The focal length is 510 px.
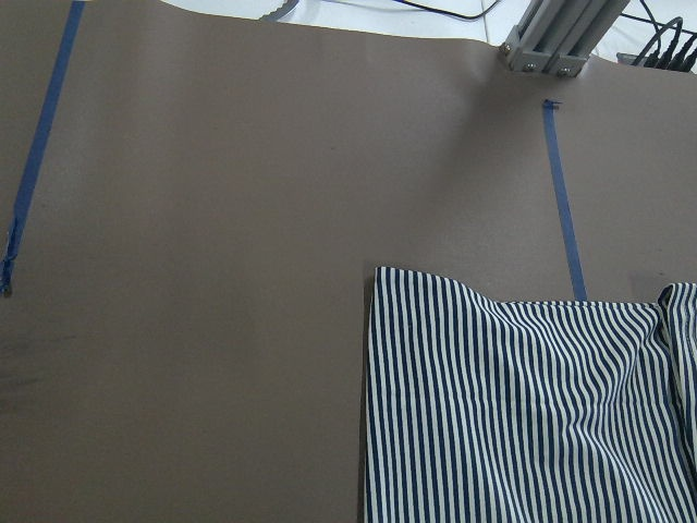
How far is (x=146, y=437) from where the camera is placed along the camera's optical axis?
29.9 cm

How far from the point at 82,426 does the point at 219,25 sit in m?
0.325

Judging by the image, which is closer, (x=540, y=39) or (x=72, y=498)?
(x=72, y=498)

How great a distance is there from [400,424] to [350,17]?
47.6 cm

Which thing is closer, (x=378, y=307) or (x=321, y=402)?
(x=321, y=402)

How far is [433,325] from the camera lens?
1.140ft

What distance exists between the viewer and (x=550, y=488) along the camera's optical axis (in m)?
0.320

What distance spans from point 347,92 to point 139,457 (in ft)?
1.008

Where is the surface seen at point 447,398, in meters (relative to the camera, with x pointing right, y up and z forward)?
(0.064, -0.087, 0.330)

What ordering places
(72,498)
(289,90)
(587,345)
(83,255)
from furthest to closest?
(289,90)
(587,345)
(83,255)
(72,498)

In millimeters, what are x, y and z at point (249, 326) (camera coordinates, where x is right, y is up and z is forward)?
(-65, -41, 333)

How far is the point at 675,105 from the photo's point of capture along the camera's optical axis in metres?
0.468

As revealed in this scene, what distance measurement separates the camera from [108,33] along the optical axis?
405 mm

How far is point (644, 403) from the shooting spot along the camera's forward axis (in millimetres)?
350

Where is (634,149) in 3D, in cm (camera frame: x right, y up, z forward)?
(24.7, 9.9, 43.8)

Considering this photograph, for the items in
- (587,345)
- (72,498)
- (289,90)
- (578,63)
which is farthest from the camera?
(578,63)

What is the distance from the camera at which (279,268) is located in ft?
1.152

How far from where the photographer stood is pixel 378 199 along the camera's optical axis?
1.258 ft

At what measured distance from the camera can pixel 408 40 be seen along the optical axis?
17.68 inches

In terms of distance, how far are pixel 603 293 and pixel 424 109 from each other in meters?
0.203

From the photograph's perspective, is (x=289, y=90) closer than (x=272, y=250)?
No

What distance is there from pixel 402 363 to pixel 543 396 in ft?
0.318

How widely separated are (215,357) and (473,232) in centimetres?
20.8
